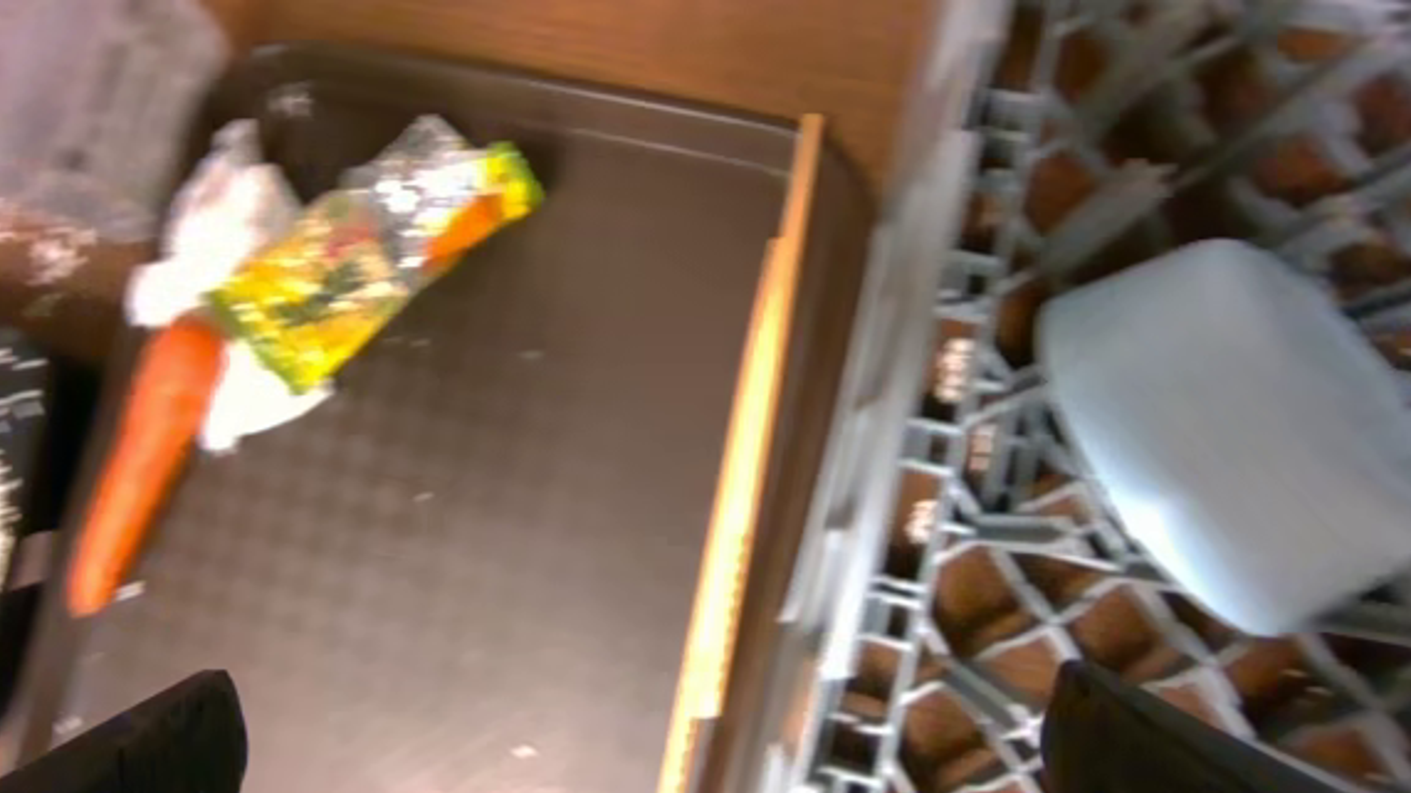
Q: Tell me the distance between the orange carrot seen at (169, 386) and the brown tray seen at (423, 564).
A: About 128 millimetres
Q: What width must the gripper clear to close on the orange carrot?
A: About 27 millimetres
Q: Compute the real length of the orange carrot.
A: About 136 millimetres
